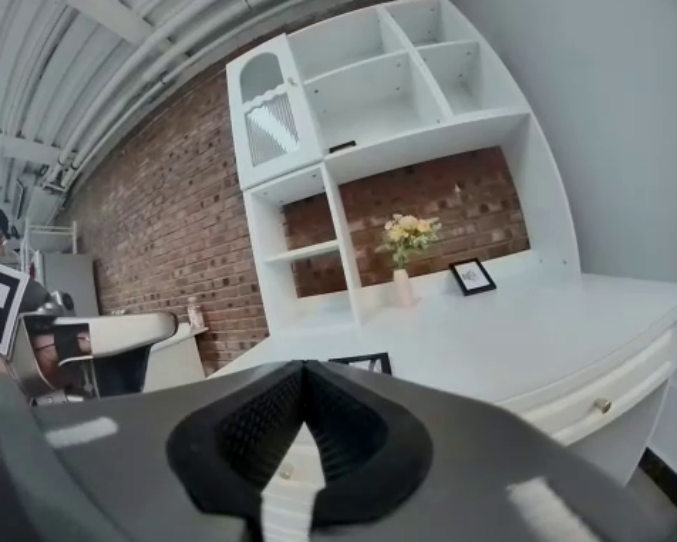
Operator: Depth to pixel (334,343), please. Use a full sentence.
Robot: Pixel (334,343) lies at roughly 20.3 inches from the camera.
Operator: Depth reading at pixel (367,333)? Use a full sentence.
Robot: The depth at pixel (367,333) is 21.5 inches.
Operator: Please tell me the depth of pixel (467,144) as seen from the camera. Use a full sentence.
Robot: The estimated depth of pixel (467,144) from the camera is 26.3 inches.
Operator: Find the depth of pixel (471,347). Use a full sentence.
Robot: The range from the camera to pixel (471,347) is 14.1 inches.
